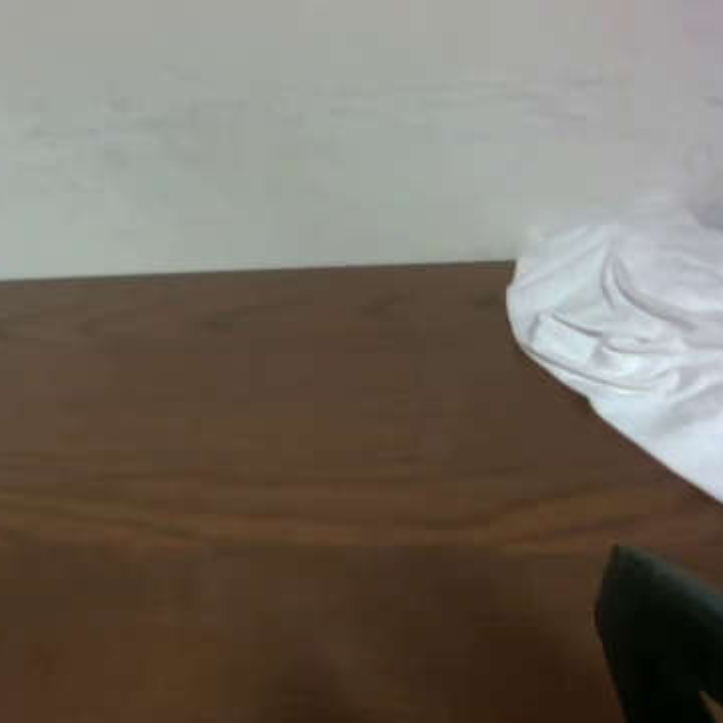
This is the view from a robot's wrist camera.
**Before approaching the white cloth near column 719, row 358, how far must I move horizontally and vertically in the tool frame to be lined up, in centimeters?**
right by 25.1; down by 8.2

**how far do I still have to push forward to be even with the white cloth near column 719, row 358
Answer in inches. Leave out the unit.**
10.4

